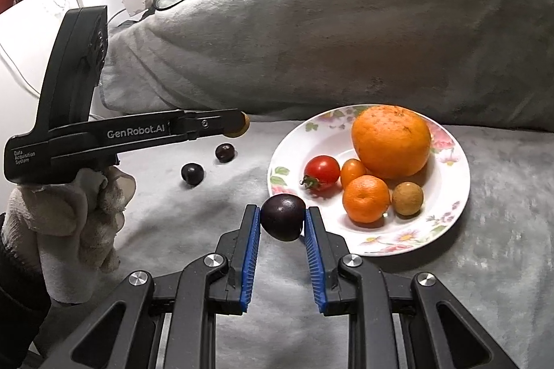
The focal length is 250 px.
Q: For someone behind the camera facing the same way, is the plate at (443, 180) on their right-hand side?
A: yes
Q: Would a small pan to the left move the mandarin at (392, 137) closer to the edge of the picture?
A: yes
